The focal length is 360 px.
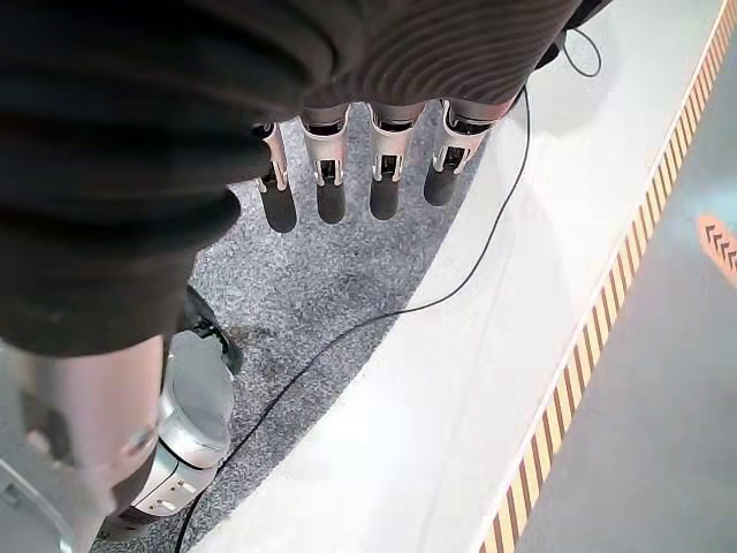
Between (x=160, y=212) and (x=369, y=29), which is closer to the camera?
(x=160, y=212)

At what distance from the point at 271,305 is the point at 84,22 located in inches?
30.49

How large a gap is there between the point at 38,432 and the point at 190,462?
14.5 centimetres

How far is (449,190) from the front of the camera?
0.618 feet

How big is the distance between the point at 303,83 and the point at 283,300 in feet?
2.44

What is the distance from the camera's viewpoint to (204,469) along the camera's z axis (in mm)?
283

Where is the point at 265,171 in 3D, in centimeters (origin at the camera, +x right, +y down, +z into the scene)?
(-2.0, -2.9, 8.4)

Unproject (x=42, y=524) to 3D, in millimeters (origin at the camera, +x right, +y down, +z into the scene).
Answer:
(-123, 91, 145)

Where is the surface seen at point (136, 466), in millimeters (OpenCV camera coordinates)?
(-108, 85, 184)

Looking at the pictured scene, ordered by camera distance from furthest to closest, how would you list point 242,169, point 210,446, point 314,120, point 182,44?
point 210,446
point 314,120
point 242,169
point 182,44

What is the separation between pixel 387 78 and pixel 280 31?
4.1 centimetres

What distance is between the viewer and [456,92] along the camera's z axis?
0.10m

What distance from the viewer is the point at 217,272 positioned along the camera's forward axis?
30.80 inches

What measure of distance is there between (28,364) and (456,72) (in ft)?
0.37

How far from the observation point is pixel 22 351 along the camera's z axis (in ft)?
0.20

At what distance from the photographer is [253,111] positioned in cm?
6.4

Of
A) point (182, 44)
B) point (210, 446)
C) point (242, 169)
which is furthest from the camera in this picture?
point (210, 446)

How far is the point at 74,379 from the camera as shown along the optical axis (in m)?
0.07

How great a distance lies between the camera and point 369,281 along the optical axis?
85.7 centimetres

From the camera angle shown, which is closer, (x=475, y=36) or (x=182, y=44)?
(x=182, y=44)

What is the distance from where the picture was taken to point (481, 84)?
3.91 inches

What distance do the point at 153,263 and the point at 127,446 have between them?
0.490ft

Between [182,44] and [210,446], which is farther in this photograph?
[210,446]
